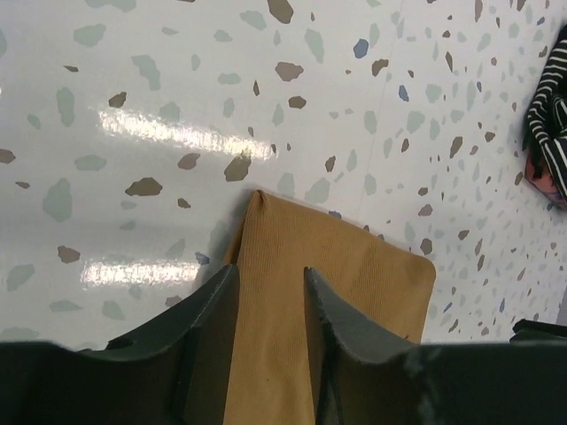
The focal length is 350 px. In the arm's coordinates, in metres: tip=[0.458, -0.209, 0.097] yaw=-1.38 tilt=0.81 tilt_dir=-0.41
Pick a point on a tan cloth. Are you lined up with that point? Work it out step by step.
Tan cloth: at (284, 236)
Spot straight below the gripper: (207, 230)
Offset right in the image ~ 0.050 m
Offset up in the image ~ -0.008 m
Image right, in the arm's axes = (cos(yaw), sin(yaw)) = (cos(-1.38), sin(-1.38)) = (0.190, -0.982)
Image up, in the arm's axes = (-sin(yaw), cos(yaw)) = (0.982, 0.190)
Move = offset right * image right + offset up * image up = 0.050 * (0.190, -0.982) + (-0.008) * (0.982, 0.190) = (0.002, -0.051) m
New position = tip + move = (0.458, -0.209) + (0.002, -0.051) = (0.460, -0.260) m
Length of the move = sqrt(0.002**2 + (-0.051)**2) = 0.051 m
Lined up (within 0.02 m)? 0.051 >= 0.02, so no
